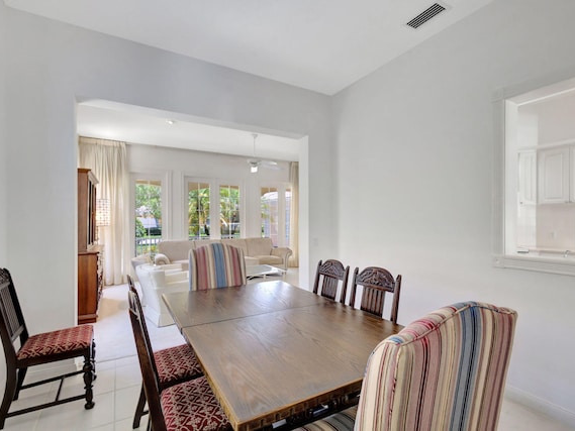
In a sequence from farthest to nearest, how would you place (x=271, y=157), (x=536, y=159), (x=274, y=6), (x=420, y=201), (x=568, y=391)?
(x=271, y=157) → (x=536, y=159) → (x=420, y=201) → (x=274, y=6) → (x=568, y=391)

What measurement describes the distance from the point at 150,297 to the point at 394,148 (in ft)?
11.5

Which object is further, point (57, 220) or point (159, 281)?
point (159, 281)

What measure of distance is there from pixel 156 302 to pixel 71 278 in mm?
1235

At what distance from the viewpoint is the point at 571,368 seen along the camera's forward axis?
6.11ft

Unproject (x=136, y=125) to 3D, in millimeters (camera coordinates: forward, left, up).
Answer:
(5046, 2442, 1465)

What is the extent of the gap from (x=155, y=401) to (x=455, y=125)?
2.82m

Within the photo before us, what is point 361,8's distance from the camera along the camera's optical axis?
2.36 meters

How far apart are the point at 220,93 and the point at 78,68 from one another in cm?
125

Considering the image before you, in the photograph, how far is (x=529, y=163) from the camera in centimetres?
342

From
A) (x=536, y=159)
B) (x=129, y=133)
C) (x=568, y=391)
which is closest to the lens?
(x=568, y=391)

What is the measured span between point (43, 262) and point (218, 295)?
1501mm

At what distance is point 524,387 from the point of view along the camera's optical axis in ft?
6.87

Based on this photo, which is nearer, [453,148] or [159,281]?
[453,148]

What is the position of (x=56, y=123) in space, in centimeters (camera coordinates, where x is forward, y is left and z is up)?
(263, 193, 77)

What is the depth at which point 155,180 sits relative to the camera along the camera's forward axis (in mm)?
6614

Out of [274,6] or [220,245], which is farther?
[220,245]

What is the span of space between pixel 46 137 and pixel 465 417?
328cm

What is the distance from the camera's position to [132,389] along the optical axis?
245cm

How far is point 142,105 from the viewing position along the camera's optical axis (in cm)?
292

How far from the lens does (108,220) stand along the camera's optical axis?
5681 mm

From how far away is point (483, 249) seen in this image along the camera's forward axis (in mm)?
2327

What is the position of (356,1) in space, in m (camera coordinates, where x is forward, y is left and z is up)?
(2.29, -0.53, 1.64)
